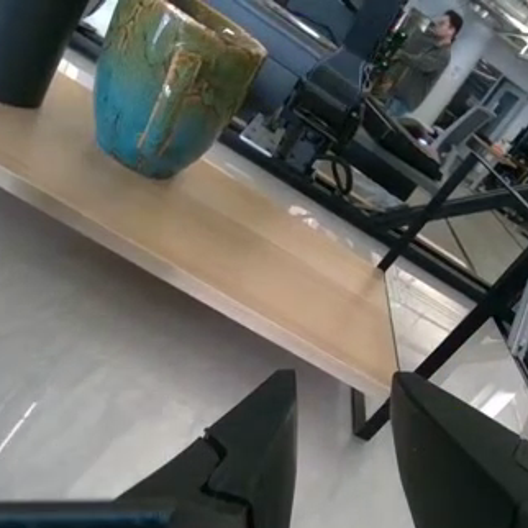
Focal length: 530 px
If I poke the small black cup at pixel (15, 40) on its left side, will it slide toward the centre of the photo?
Yes
If a cloth is pulled across the picture starting from the right edge, which gets covered first: the small black cup at pixel (15, 40) or the mug at pixel (171, 82)?
The mug
Someone sharing the camera's viewpoint is told to glance toward the mug at pixel (171, 82). With 12 o'clock straight ahead, should they glance nearer 9 o'clock or 3 o'clock?
9 o'clock
